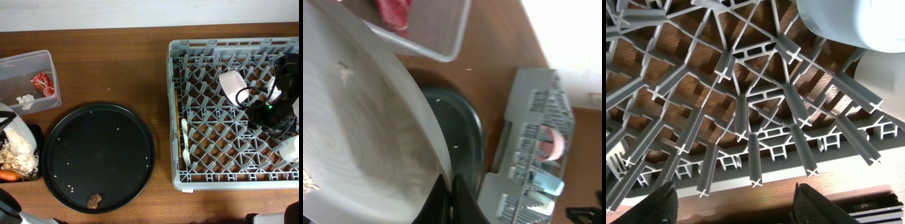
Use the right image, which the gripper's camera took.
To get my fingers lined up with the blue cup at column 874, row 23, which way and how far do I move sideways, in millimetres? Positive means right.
67

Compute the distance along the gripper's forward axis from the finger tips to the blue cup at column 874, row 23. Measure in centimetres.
3.9

